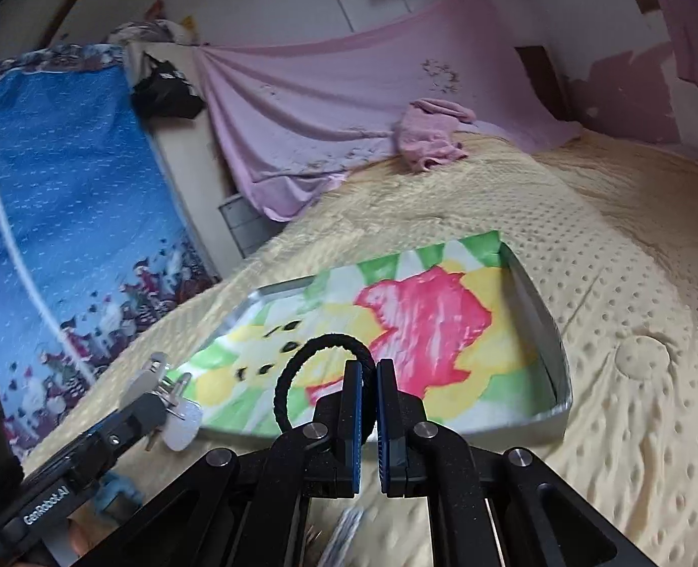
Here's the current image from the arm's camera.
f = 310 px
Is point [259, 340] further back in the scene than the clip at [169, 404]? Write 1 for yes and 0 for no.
1
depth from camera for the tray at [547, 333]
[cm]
18.8
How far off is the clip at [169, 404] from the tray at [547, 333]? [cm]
25.7
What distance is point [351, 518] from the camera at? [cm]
14.4
